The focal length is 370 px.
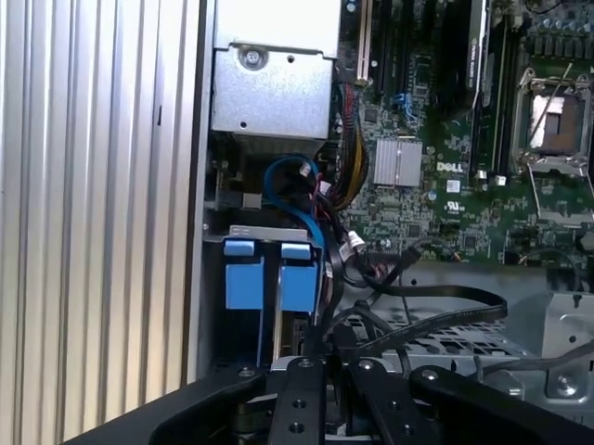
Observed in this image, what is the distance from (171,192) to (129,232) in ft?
0.18

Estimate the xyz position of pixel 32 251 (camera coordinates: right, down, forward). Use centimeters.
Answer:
(-25.2, 2.4, 34.6)

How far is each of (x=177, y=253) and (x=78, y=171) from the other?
0.12 meters

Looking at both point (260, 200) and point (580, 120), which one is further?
point (580, 120)

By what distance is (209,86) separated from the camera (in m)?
0.19

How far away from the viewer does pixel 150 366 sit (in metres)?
0.36

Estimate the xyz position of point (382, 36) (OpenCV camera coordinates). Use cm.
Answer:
(7.8, -17.4, 33.3)

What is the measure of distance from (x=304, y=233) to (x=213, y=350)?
0.14 m

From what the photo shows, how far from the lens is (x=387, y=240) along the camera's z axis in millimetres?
351

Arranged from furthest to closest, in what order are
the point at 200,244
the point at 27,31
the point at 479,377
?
the point at 27,31
the point at 479,377
the point at 200,244

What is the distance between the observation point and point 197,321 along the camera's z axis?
19.7 centimetres

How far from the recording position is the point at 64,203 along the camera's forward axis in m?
0.35

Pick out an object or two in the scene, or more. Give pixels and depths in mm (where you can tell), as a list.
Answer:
- disk (299, 286): 210 mm
- blue cable (308, 221)

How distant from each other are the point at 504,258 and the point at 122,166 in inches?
15.15

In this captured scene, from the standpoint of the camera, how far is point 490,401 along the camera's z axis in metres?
0.09

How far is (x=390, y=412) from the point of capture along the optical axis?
88mm

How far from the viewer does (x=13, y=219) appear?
0.34m

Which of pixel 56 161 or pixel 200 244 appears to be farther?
pixel 56 161
